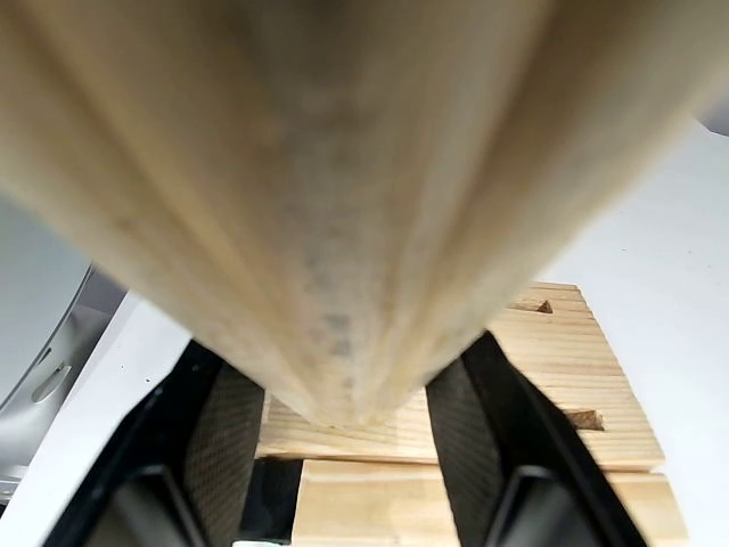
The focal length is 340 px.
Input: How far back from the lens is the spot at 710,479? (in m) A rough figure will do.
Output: ~0.21m.
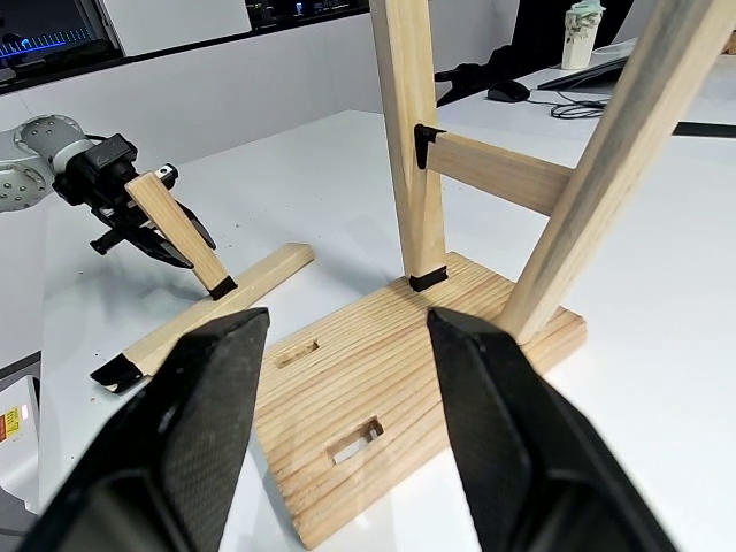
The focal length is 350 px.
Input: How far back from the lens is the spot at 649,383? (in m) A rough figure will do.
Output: ~0.23m.
